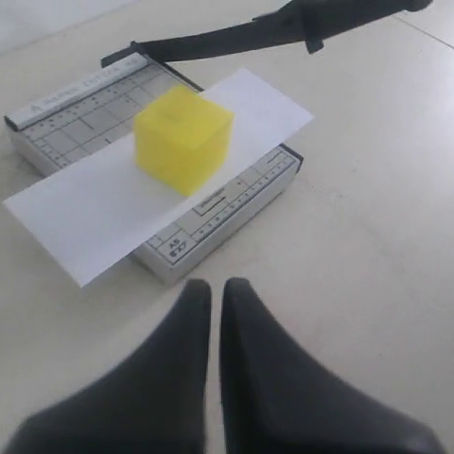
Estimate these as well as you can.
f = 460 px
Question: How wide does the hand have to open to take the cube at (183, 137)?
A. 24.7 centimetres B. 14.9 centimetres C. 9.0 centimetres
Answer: C

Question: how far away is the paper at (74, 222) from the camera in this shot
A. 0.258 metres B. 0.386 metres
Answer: B

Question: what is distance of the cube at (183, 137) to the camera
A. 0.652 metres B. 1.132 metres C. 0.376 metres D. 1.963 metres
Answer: C

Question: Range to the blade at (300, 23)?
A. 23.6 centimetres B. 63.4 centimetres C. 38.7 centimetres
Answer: C

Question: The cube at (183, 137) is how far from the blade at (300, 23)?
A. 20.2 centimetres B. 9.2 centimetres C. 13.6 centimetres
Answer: C

